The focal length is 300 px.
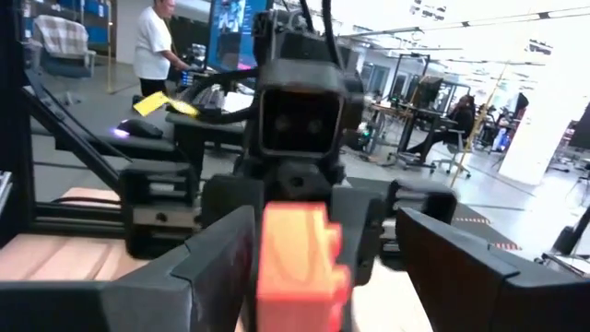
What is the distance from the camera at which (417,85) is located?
4.50 meters

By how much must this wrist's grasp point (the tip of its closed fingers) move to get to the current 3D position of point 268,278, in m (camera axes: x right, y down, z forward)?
(-0.019, 0.012, -0.027)

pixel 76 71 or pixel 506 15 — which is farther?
pixel 506 15

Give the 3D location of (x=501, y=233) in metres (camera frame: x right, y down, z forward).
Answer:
(2.036, 0.673, 3.003)

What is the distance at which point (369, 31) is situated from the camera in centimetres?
468.3

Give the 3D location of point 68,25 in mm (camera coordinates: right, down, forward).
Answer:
(-3016, -1842, 3837)

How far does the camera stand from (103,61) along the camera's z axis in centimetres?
455.5

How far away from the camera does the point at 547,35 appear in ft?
13.76

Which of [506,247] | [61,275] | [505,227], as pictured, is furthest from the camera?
[505,227]

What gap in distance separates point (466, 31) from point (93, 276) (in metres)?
5.51

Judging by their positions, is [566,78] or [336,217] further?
[566,78]

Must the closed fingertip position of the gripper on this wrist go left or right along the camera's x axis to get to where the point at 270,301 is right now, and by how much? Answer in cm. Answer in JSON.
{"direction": "left", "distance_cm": 1.9}

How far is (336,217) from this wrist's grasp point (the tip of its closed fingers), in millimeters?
40

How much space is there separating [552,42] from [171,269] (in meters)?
5.74

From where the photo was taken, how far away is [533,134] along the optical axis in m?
4.39

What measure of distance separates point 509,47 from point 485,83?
0.58m

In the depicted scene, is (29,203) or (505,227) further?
(505,227)

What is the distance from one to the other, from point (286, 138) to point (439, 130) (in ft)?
15.83

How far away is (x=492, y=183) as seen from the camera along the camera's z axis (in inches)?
186.88

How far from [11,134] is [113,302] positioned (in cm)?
53.9

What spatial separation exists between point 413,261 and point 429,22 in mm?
5406

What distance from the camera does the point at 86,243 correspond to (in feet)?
1.61

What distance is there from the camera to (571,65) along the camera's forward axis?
160.24 inches

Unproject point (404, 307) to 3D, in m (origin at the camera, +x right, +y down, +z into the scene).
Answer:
(0.177, 0.241, 0.511)

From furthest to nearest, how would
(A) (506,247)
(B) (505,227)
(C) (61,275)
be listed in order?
(B) (505,227)
(A) (506,247)
(C) (61,275)

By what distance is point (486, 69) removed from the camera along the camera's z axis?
4.62 metres

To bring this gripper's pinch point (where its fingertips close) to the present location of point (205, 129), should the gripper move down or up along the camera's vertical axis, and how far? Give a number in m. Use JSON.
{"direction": "up", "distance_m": 0.125}
